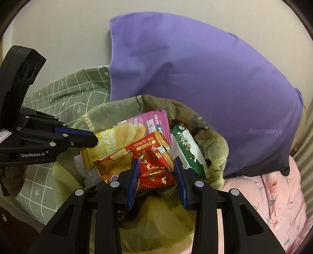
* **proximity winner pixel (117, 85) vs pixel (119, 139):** Pixel (119, 139).
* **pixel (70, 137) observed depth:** 4.6 inches.
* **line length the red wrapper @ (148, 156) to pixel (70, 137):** 3.8 inches.
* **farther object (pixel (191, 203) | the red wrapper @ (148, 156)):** The red wrapper @ (148, 156).
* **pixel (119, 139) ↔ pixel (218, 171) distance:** 4.9 inches.
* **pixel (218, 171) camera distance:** 4.0 inches.
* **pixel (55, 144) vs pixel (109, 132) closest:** Pixel (55, 144).
